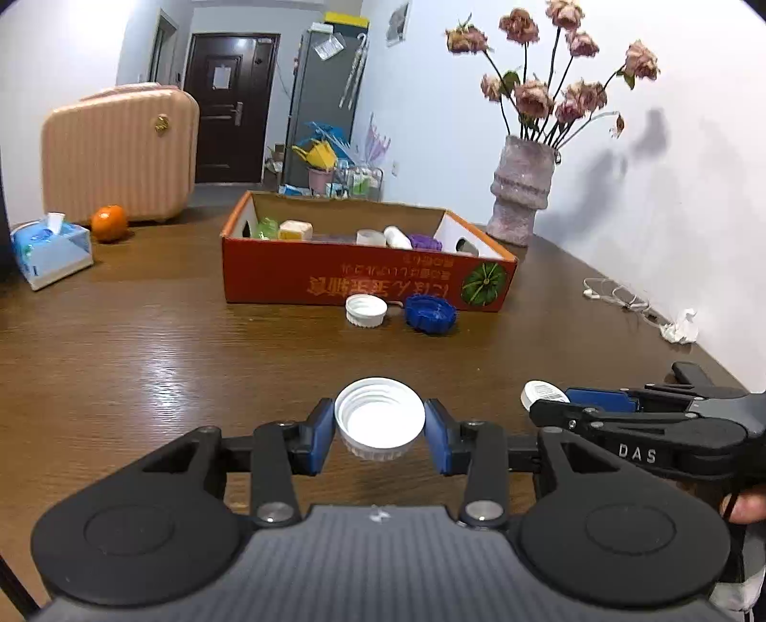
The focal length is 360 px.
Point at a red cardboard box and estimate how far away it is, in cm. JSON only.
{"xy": [364, 278], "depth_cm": 36.3}
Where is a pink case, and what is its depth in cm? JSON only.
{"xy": [120, 153], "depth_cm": 42.4}
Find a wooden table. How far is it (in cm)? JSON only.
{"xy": [144, 364], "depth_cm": 24.3}
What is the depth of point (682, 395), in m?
0.173
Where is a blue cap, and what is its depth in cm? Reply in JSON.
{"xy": [430, 314], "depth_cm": 37.6}
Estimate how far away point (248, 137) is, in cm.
401.3
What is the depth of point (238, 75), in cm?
350.9
